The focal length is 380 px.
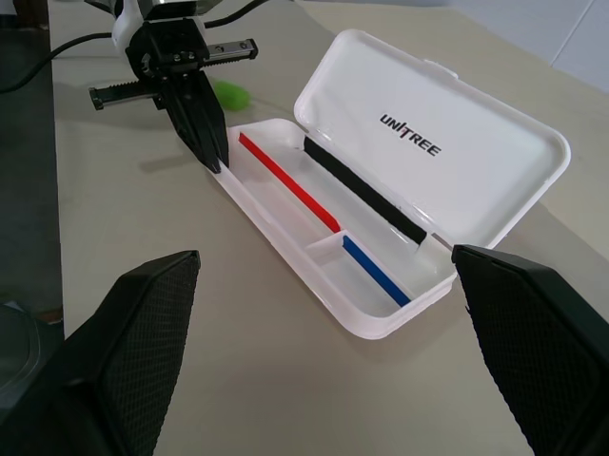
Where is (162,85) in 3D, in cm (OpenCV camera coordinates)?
(-10.1, -10.4, 27.3)

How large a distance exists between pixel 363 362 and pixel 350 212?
0.430 feet

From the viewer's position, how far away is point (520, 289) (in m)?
0.073

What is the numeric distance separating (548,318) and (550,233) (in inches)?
13.39

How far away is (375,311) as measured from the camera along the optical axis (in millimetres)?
247

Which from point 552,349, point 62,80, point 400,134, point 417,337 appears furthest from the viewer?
point 62,80

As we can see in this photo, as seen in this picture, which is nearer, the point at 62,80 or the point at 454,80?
the point at 454,80

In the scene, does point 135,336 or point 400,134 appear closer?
point 135,336

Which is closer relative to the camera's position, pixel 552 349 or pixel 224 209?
pixel 552 349

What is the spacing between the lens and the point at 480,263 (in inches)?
3.51

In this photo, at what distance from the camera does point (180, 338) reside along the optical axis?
86 millimetres

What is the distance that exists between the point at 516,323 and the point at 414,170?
227mm

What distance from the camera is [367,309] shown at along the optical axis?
0.811 feet

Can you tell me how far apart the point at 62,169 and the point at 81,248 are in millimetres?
88

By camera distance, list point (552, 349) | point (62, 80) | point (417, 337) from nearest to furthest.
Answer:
1. point (552, 349)
2. point (417, 337)
3. point (62, 80)

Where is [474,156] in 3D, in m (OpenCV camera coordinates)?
(0.121, -0.049, 0.258)

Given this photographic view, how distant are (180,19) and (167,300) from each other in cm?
24.8

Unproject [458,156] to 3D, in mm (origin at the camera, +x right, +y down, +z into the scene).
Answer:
(112, -51, 266)

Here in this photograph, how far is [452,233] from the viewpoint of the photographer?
0.266 meters

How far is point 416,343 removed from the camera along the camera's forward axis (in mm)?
230

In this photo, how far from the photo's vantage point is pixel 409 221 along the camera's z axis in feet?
0.952

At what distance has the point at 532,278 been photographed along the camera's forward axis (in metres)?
0.071

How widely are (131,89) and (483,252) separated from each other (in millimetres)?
280
